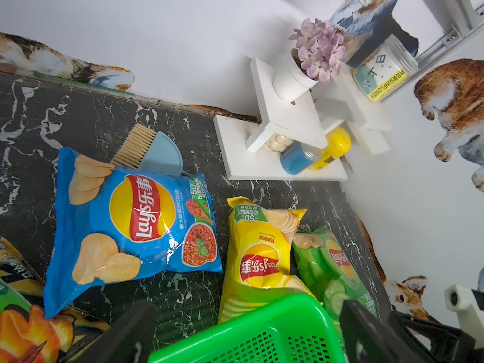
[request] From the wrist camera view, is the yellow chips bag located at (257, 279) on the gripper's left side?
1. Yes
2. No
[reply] 2.
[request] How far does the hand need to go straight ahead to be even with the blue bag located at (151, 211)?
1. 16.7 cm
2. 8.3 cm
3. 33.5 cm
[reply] 1.
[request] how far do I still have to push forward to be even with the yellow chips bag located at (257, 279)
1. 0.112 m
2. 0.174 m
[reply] 2.
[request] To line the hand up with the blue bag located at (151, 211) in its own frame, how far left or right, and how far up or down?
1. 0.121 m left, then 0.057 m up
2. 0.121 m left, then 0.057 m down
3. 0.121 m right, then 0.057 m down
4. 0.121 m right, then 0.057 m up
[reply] 2.
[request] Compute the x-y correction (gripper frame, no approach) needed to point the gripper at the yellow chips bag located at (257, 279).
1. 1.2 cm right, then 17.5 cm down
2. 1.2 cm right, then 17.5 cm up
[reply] 1.
